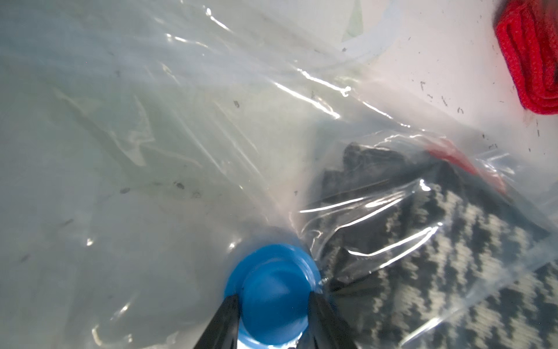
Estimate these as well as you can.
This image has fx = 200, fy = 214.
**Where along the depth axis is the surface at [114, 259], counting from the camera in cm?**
The z-distance from the camera to the surface at [114, 259] is 8.1 cm.

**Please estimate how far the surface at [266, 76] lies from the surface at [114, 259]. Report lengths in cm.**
As the crow flies, the surface at [266, 76] to the surface at [114, 259] is 10.6 cm.

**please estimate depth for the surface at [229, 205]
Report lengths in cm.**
The photo places the surface at [229, 205] at a depth of 9.8 cm.

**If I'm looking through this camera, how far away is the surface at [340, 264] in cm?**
The depth of the surface at [340, 264] is 10.5 cm.

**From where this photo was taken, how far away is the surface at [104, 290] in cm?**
Seen from the camera, the surface at [104, 290] lies at a depth of 8.0 cm.

